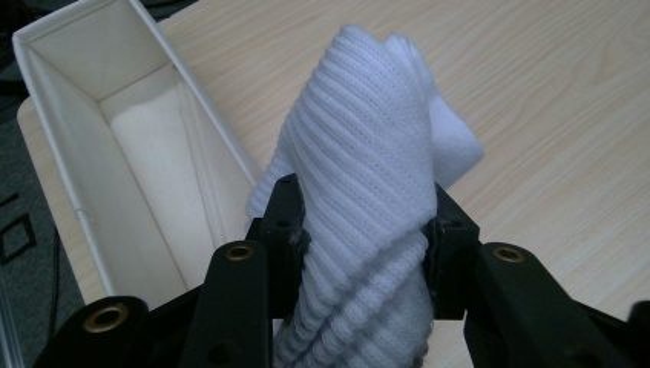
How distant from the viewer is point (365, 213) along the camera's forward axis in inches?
3.16

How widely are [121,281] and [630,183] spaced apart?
0.398 m

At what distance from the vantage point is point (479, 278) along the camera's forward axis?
70 millimetres

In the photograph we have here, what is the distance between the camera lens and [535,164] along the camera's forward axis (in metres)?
0.295

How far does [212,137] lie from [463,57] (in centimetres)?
26.5

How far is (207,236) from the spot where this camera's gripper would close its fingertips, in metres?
0.210

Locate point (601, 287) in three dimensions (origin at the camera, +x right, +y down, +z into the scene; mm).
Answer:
(216, 81, 258)

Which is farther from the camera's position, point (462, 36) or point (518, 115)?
point (462, 36)

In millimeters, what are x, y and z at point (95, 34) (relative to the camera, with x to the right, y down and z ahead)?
(-204, -133, 294)

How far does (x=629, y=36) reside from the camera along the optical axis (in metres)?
0.332

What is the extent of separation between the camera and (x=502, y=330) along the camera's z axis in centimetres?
5.9

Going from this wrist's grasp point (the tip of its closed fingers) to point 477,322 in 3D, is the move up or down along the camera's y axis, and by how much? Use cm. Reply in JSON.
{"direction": "down", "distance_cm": 2.3}

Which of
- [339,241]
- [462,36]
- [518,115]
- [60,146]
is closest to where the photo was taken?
[339,241]

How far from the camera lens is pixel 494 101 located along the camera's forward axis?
0.320 metres

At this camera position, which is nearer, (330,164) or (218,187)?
(330,164)

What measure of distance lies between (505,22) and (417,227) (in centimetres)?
36.6

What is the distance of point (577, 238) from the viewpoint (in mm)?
272

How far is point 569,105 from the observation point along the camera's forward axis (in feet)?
1.024

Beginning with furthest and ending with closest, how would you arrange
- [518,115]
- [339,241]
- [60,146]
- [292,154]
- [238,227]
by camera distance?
[518,115] > [238,227] > [60,146] > [292,154] > [339,241]

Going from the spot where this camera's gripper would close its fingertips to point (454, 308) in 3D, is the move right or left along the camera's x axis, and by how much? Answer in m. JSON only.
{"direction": "right", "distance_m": 0.023}

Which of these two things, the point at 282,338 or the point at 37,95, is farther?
the point at 37,95

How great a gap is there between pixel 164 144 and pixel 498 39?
13.97 inches

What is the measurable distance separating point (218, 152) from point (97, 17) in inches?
5.96

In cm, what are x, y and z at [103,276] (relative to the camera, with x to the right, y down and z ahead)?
(-12.7, 5.3, 18.9)

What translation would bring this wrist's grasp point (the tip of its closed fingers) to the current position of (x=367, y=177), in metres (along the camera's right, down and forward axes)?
(0.001, -0.009, -0.031)

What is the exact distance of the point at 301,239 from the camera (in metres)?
0.084

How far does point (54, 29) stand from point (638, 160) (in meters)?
0.511
